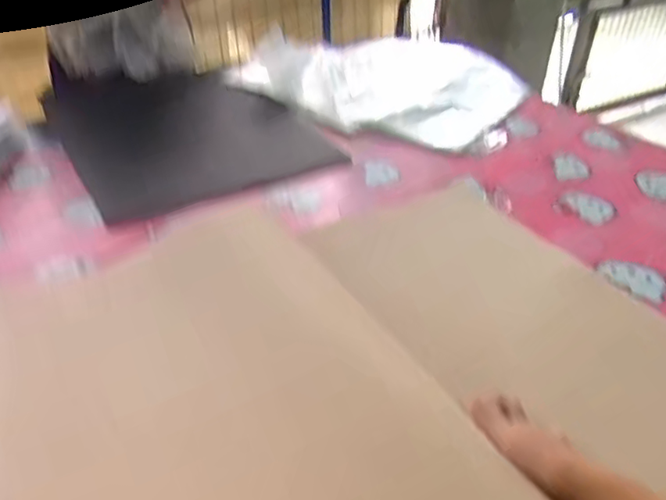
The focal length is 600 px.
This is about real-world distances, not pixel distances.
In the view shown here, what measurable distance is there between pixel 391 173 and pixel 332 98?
0.819 ft

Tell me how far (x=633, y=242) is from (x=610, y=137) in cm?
31.0

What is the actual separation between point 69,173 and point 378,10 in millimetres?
1591

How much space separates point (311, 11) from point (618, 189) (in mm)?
1411

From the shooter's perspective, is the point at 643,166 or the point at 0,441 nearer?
the point at 0,441

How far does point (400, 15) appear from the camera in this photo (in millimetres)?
2229

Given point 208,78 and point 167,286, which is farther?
point 208,78

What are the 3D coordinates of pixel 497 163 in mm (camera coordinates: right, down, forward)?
(262, -137, 953)

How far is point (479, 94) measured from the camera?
1.198 meters

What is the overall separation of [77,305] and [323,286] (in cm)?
24.7

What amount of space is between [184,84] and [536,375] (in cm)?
99.4

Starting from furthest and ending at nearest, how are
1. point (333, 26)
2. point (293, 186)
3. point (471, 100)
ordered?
point (333, 26)
point (471, 100)
point (293, 186)

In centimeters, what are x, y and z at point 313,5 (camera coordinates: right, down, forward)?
(-6.4, -82.0, 200.4)

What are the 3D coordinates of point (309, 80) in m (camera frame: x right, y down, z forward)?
(-0.045, -0.333, 1.174)

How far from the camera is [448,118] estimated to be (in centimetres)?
107.6

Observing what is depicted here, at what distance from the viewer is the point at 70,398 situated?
1.676ft

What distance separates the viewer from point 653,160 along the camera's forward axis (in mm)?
998

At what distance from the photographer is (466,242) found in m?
0.640

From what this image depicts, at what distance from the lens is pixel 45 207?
832 millimetres

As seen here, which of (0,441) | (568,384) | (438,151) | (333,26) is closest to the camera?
(0,441)

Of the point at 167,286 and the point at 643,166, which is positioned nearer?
the point at 167,286

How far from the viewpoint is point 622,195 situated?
88.9 cm

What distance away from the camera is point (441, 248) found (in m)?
0.657
